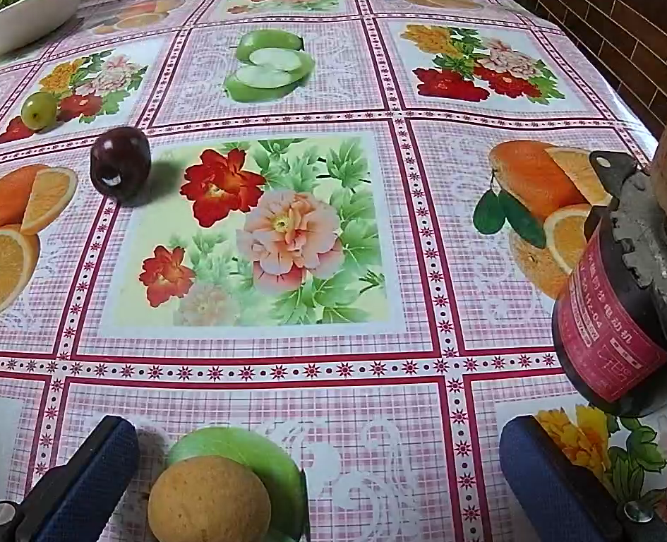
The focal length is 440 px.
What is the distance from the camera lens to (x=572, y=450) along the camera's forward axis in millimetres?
107

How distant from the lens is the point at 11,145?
7.53 inches

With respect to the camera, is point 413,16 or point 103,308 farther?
point 413,16

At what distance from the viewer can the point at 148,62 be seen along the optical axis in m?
0.232

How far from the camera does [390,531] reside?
0.094 metres

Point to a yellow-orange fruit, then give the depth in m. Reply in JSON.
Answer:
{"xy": [210, 506], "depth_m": 0.080}

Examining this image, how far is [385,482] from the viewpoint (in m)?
0.102

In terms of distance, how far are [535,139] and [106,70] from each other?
0.829ft

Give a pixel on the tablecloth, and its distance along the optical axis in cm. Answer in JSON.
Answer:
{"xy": [447, 340], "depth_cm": 12.8}

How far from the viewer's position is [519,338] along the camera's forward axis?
129 millimetres

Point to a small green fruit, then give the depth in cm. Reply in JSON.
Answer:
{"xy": [39, 111], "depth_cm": 18.7}

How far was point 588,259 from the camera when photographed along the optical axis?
10.6 centimetres

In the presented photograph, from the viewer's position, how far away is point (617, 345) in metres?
0.095

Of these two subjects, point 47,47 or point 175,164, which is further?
point 47,47

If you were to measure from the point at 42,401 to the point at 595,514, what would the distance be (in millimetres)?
149

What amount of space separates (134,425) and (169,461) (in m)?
0.016

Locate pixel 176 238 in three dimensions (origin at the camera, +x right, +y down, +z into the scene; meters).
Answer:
(-0.057, -0.012, 0.150)

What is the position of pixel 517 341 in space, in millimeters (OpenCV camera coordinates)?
(59, 22, 128)

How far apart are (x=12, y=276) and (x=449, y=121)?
20.1 centimetres

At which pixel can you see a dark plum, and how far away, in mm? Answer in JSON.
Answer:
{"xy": [122, 164], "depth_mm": 150}

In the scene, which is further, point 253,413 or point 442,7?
point 442,7
